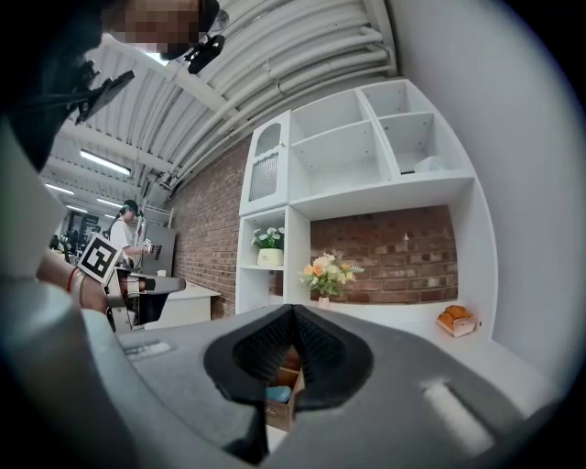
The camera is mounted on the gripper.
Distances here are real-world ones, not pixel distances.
Between the spot at 222,131 and the spot at 205,163, the distance is 83 centimeters.
From the spot at 246,267 to the spot at 319,173 it is 66 centimeters.
In camera coordinates, the spot at 415,248 has a depth of 54 centimeters.
